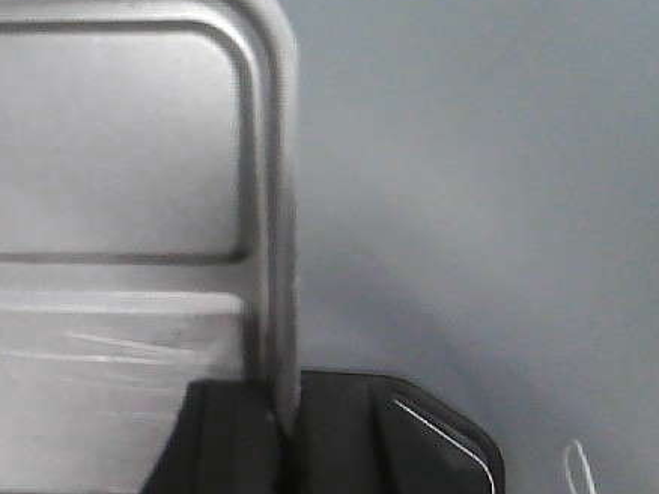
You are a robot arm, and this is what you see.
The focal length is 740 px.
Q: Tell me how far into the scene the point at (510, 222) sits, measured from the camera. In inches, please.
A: Maybe 38.3 in.
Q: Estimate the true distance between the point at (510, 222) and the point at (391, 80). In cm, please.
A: Close to 23.8 cm.
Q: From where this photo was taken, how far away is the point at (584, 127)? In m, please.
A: Maybe 0.966 m.
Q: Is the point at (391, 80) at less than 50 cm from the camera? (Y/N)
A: N
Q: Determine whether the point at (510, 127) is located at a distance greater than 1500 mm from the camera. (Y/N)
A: N
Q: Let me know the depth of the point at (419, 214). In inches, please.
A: Around 38.2 in.
